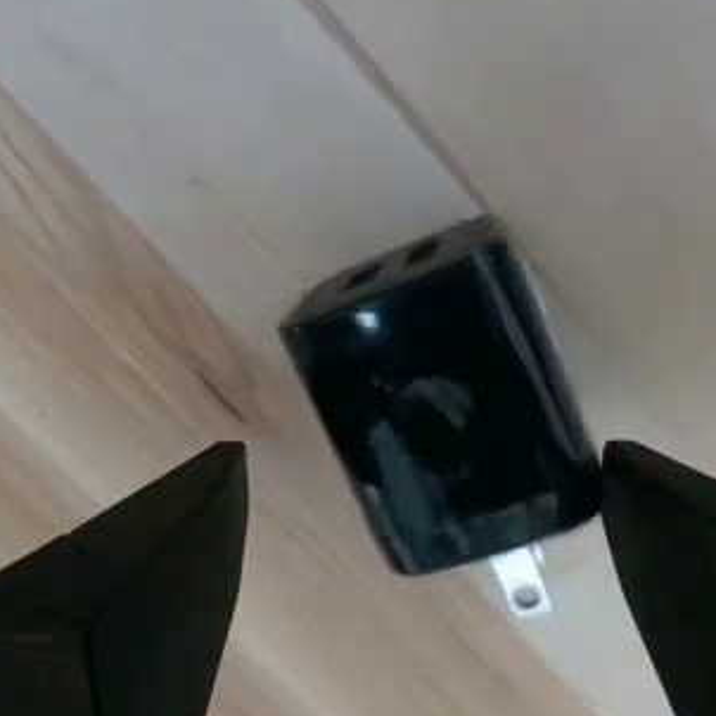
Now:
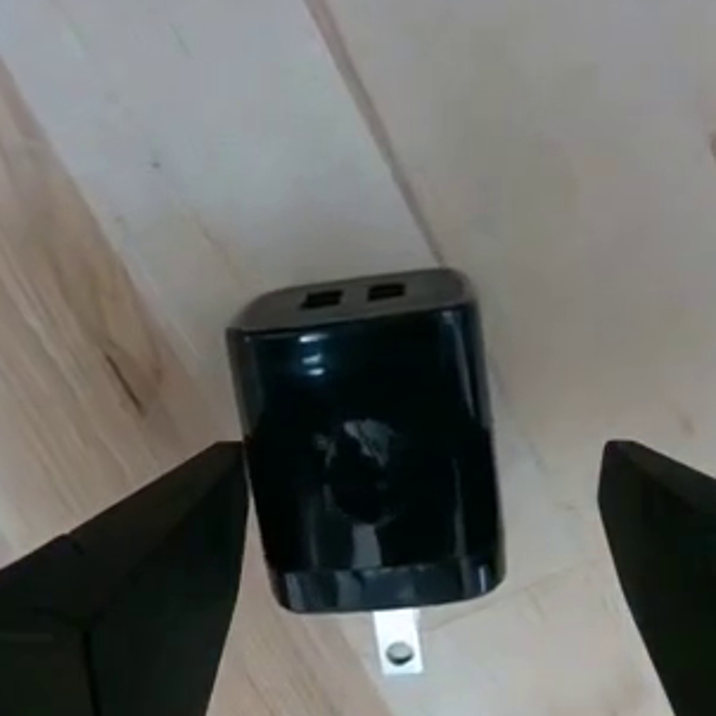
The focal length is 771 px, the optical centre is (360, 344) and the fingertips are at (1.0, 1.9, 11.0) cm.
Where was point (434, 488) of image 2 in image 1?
[505, 431]
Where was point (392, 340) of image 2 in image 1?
[432, 295]
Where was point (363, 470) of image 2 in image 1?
[438, 426]
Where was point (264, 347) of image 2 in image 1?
[314, 333]
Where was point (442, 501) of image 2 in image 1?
[519, 440]
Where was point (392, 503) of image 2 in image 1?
[467, 454]
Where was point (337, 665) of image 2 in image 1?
[475, 615]
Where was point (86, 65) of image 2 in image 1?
[112, 108]
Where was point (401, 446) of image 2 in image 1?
[462, 397]
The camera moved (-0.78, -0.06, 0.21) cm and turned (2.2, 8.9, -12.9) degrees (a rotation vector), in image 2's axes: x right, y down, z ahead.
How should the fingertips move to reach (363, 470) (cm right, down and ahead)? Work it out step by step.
Same point in image 1: (438, 426)
Lens distortion: small
Without the rotation = (438, 426) rotated by (-2.2, -8.9, 12.9) degrees = (295, 458)
Shift in x = 295 - 363 = -68 px
Pixels from centre = 295 - 360 = -65 px
Depth = (focal length · move right - pixels from centre · move ahead) / shift = (771 · (-0.78) - (-65) · 0.21) / (-68) = (-601.38 - (-13.65)) / (-68) = -587.73 / (-68) = 8.6 cm
Right of the camera = (x - centre x) · depth / focal length = (363 - 360) · 8.6 / 771 = 0.0 cm
Down from the camera = (y - centre y) · depth / focal length = (470 - 344) · 8.6 / 771 = 1.4 cm
Offset = (right, down, depth) - fingertips = (0.0, 1.4, 8.6) - (1.0, 1.9, 11.0) = (-1.0, -0.5, -2.4) cm
Between the fingers? maybe
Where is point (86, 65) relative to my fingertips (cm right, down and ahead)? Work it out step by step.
Same point in image 1: (112, 108)
Lens distortion: small
Without the rotation = (112, 108) rotated by (-2.2, -8.9, 12.9) degrees = (37, 62)
Shift in x = 37 - 86 = -49 px
Pixels from centre = 37 - 360 = -323 px
Depth = (focal length · move right - pixels from centre · move ahead) / shift = (771 · (-0.78) - (-323) · 0.21) / (-49) = (-601.38 - (-67.83)) / (-49) = -533.55 / (-49) = 10.9 cm
Right of the camera = (x - centre x) · depth / focal length = (86 - 360) · 10.9 / 771 = -3.9 cm
Down from the camera = (y - centre y) · depth / focal length = (65 - 344) · 10.9 / 771 = -3.9 cm
Offset = (right, down, depth) - fingertips = (-3.9, -3.9, 10.9) - (1.0, 1.9, 11.0) = (-4.9, -5.8, -0.1) cm
Between the fingers? no
